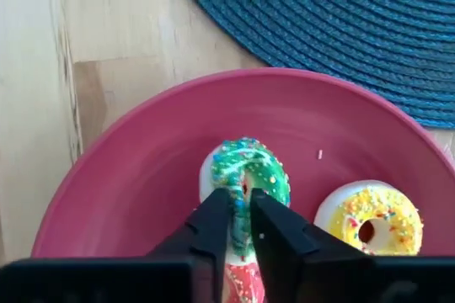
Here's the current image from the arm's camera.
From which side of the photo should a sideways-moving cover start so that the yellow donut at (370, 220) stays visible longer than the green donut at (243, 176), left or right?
left
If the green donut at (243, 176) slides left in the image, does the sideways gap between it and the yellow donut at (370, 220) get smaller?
no
